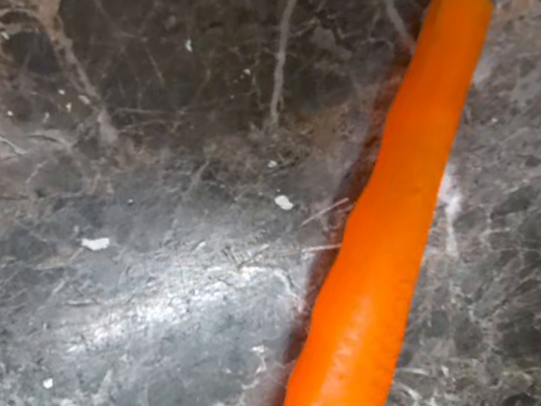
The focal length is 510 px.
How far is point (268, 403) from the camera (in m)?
0.17
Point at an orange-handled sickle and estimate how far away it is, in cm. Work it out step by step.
Position in the image: (341, 382)
Endpoints: (343, 237), (420, 266)
Apparent size = √((420 - 343)² + (266 - 237)²) = 82 px
True size ≈ 2.2 cm
Depth = focal length × true size / apparent size = 510 × 2.2 / 82 = 13.7 cm
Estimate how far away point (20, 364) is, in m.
0.16
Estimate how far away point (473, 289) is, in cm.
15.4
